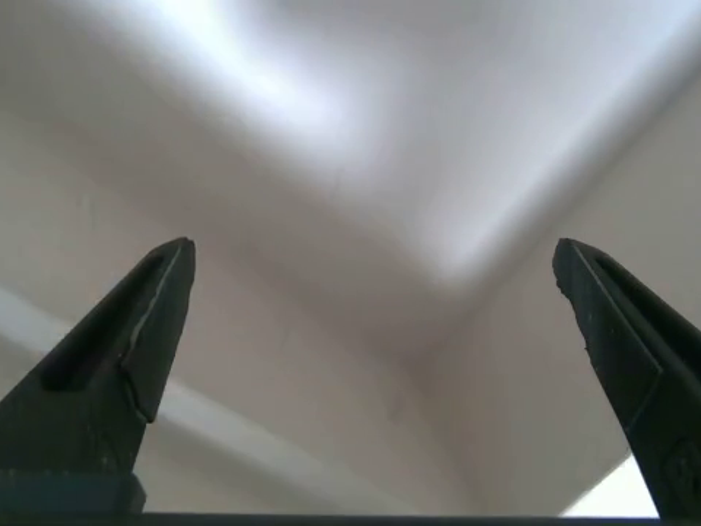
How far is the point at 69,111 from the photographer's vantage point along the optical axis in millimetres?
244

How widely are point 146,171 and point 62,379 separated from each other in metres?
0.201

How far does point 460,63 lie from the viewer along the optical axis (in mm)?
253

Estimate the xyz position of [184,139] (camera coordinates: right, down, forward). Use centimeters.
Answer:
(-9.0, -6.7, 25.6)

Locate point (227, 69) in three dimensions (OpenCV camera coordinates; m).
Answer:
(-0.064, -0.100, 0.245)

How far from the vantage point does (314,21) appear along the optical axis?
0.782ft

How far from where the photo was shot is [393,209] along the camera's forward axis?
0.931ft

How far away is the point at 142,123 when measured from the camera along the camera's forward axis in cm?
25.0

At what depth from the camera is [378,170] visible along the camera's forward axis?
273 mm

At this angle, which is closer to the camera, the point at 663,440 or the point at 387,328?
the point at 663,440

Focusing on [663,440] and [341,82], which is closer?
[663,440]

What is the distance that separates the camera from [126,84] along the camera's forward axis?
242mm

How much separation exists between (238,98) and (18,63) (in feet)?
0.356

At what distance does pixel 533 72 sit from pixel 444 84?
0.159ft

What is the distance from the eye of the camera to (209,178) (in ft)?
0.872

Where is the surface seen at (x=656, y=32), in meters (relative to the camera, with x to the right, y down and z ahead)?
(0.158, -0.119, 0.246)

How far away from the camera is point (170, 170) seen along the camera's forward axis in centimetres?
26.1

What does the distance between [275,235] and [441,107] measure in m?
0.119

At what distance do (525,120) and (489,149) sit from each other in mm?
24

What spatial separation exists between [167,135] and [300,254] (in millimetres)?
100
